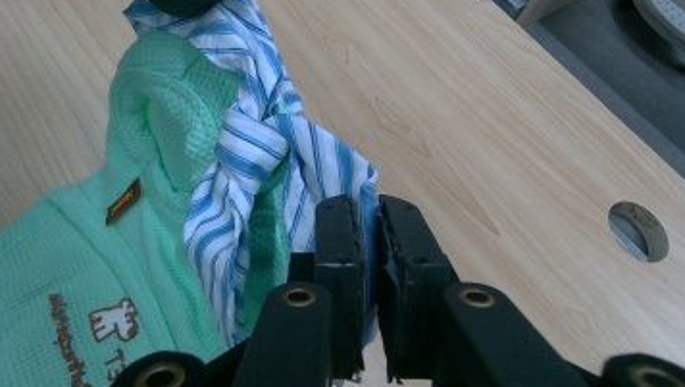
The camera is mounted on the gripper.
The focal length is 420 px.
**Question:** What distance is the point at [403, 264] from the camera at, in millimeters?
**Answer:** 75

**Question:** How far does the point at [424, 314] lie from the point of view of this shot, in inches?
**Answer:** 2.9

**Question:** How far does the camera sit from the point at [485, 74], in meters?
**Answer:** 0.360

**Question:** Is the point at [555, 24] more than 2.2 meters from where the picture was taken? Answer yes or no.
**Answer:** No

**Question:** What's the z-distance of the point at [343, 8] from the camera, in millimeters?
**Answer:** 359

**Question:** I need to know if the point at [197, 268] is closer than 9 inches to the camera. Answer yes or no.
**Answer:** Yes

